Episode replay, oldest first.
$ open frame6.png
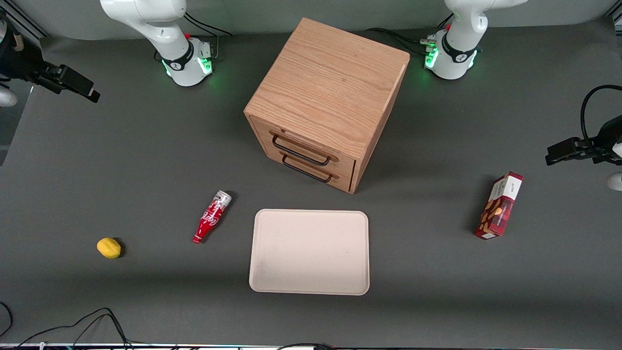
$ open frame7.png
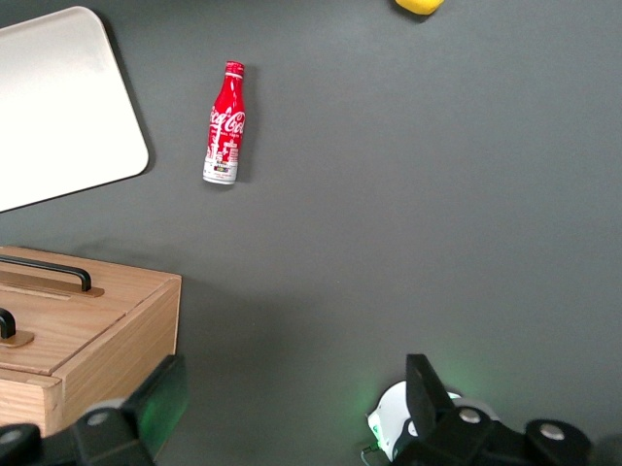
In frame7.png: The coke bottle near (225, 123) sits 58 cm from the camera.
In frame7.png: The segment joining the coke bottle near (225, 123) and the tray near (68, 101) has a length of 28 cm.
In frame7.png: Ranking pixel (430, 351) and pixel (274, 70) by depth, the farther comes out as pixel (430, 351).
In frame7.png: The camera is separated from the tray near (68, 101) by 62 cm.
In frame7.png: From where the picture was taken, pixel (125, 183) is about 65 cm away.
